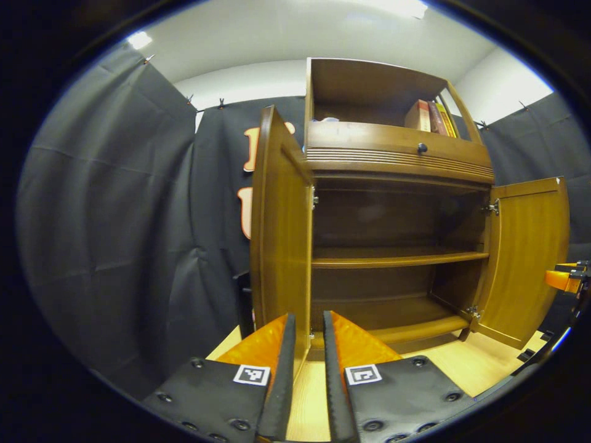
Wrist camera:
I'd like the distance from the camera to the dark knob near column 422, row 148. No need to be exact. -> Its depth is about 15 in.
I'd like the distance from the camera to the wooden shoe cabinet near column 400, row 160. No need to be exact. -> Its depth is about 16 in.
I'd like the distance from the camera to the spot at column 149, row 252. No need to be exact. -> Its depth is about 25 in.
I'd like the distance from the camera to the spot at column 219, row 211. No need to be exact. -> Its depth is about 41 in.
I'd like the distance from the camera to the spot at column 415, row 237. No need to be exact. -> Its depth is about 29 in.
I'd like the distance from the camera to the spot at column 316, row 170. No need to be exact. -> Its depth is about 17 in.
